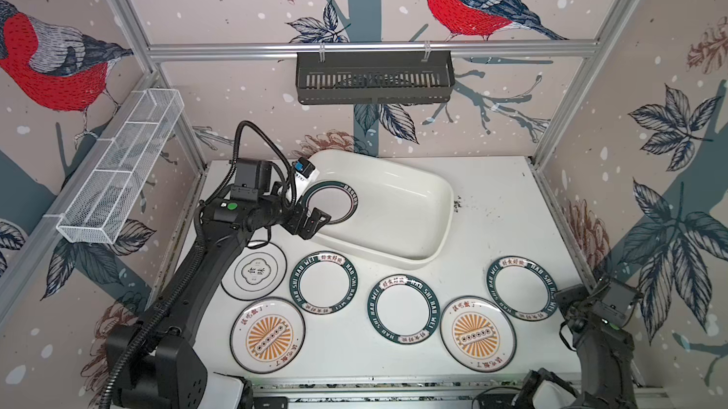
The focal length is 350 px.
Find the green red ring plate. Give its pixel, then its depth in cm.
(349, 190), 113.0 cm
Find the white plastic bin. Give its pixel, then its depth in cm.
(404, 218), 106.6 cm
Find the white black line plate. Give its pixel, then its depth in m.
(255, 273), 0.964 m
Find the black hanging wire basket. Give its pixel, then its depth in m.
(321, 75), 0.962 m
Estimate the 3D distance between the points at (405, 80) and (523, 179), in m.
0.524
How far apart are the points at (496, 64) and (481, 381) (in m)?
0.825
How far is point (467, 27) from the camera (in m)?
0.932
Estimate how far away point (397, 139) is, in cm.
121.8
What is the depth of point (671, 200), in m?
0.728
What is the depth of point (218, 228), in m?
0.541
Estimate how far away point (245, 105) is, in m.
1.101
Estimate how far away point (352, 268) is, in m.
0.961
